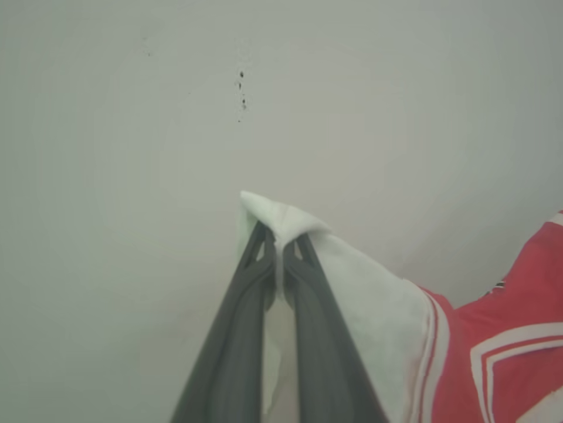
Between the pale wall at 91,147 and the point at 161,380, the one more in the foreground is the pale wall at 91,147.
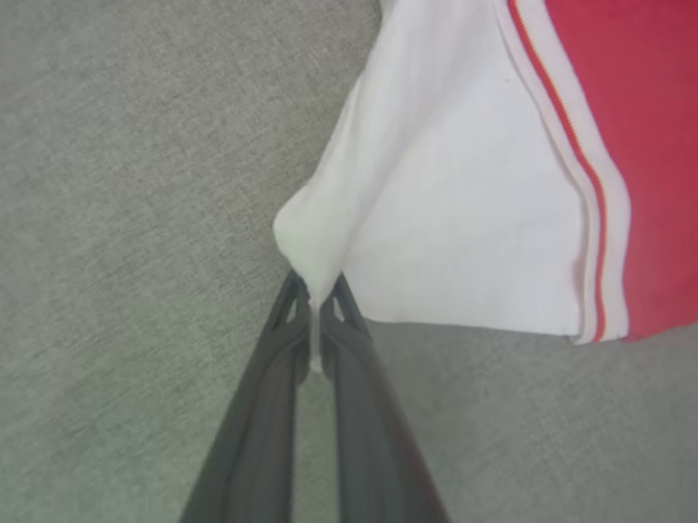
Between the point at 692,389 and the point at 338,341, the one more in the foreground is the point at 338,341.
